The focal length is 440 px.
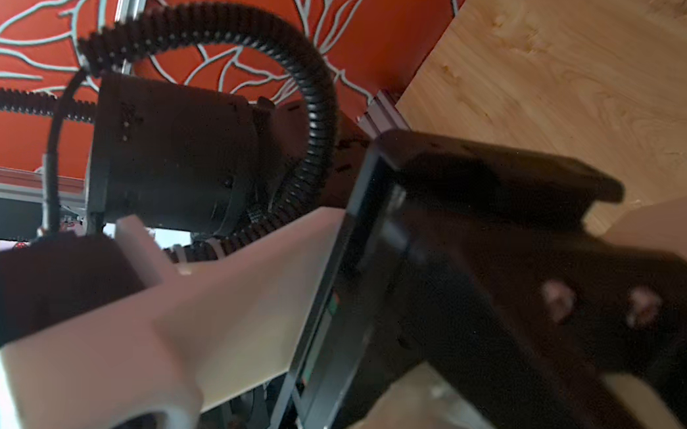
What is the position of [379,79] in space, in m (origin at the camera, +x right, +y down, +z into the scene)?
(0.050, -0.208, 0.762)

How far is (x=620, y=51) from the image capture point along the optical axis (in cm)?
50.0

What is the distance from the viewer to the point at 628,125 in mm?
488

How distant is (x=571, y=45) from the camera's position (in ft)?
1.757

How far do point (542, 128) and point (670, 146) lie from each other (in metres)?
0.111

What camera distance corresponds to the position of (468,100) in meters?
0.630

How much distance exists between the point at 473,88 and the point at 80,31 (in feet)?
1.708

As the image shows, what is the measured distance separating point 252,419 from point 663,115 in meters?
0.458

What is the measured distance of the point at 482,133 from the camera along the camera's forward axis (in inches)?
23.89

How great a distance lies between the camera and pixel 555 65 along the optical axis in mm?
547

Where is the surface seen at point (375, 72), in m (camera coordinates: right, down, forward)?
(0.043, -0.216, 0.748)

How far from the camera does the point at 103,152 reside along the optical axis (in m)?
0.145

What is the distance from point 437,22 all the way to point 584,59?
0.258 metres

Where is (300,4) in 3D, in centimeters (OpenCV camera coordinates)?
(-6.3, -27.5, 61.6)

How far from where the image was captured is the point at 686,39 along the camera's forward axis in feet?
1.517

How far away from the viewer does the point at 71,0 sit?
0.485 metres

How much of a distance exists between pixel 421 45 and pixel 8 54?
0.616 m
